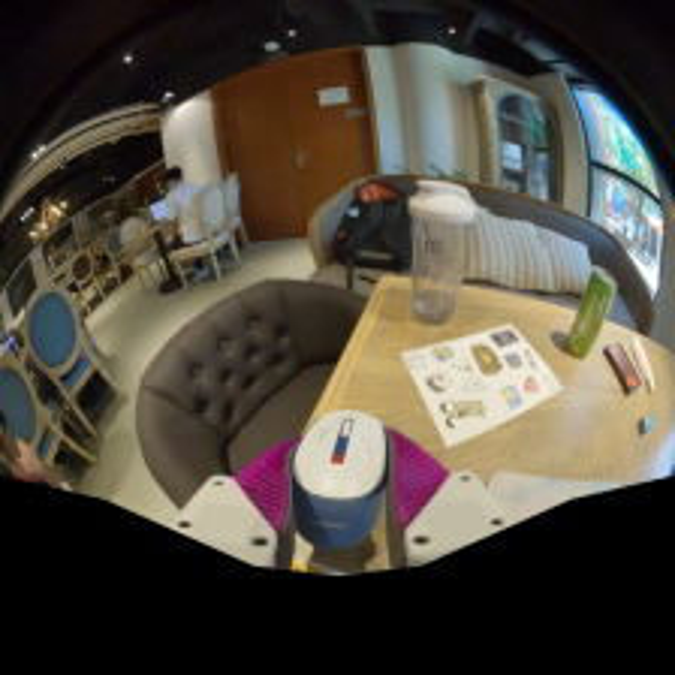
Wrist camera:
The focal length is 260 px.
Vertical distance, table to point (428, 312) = 2.4 cm.
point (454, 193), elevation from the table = 20.7 cm.
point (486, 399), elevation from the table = 0.0 cm.
